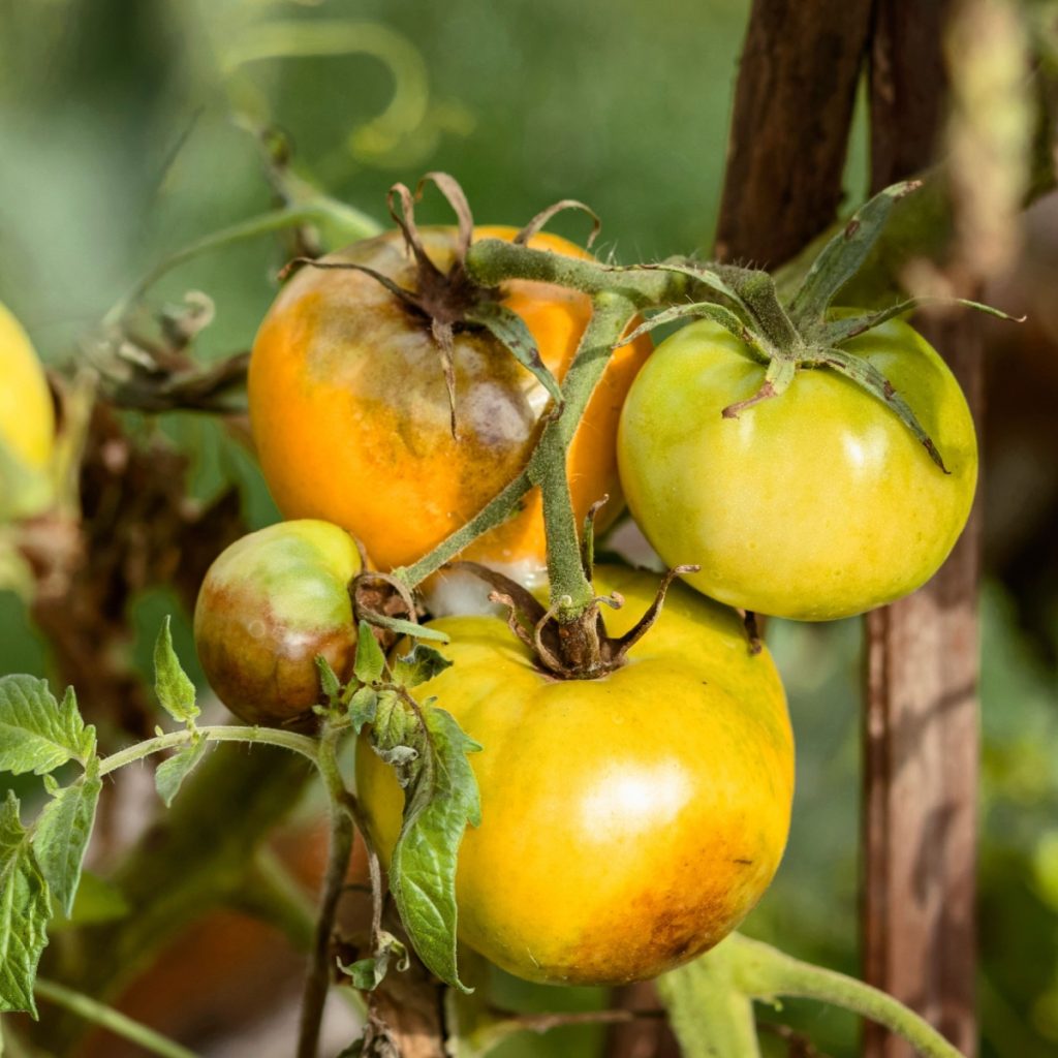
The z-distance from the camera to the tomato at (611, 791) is 32.2 cm.
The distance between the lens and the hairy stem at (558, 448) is 33.8 cm.
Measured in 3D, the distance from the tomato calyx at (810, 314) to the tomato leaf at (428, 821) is 10.9 cm.
